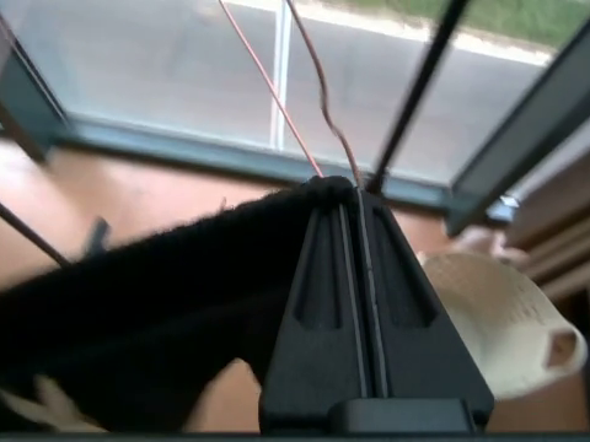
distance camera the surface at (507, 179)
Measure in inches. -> 42.7in
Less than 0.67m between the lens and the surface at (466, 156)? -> no
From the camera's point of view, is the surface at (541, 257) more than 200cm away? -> no
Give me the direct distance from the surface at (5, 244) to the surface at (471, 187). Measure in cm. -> 149.3cm
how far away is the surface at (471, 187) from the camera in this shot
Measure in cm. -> 128.6cm
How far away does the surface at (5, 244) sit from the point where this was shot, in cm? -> 128.1cm
